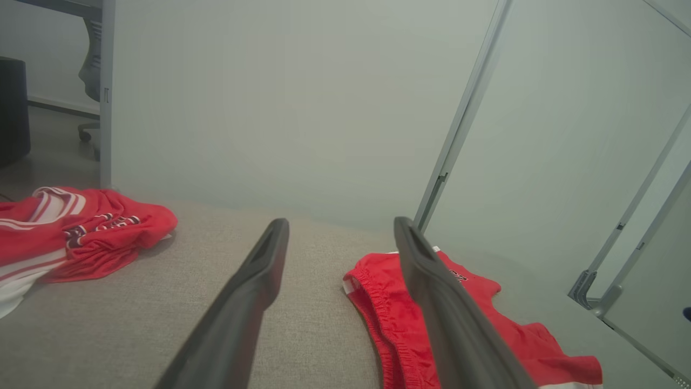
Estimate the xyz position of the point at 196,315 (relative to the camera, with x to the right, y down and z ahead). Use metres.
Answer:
(-0.150, 0.109, 0.261)

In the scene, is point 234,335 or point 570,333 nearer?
point 234,335

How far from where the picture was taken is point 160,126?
0.692 metres

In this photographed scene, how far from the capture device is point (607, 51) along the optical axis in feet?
2.723

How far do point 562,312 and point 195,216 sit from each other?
2.266 ft

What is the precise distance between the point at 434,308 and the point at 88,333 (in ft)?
0.970

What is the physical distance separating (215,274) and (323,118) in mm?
565

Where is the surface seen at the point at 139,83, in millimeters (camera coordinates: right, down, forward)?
(-521, -308, 647)

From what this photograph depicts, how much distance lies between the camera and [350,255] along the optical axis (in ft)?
1.485

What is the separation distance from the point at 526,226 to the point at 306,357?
1.108 meters

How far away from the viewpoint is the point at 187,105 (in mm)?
685

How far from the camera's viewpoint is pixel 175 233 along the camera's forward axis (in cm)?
37.9

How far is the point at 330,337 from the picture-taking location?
11.13 inches

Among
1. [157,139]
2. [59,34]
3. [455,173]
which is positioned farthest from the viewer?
[59,34]

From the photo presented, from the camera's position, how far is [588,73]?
0.849 meters

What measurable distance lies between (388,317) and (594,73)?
3.672ft

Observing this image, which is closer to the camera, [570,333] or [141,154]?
[570,333]

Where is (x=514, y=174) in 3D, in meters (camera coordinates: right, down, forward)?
(0.615, -0.113, 0.958)

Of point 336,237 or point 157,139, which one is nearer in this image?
point 336,237

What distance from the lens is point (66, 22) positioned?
187.3 cm

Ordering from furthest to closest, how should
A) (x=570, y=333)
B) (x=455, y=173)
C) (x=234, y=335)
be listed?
1. (x=455, y=173)
2. (x=570, y=333)
3. (x=234, y=335)

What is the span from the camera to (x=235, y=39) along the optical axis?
0.651 meters

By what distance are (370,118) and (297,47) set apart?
272 millimetres
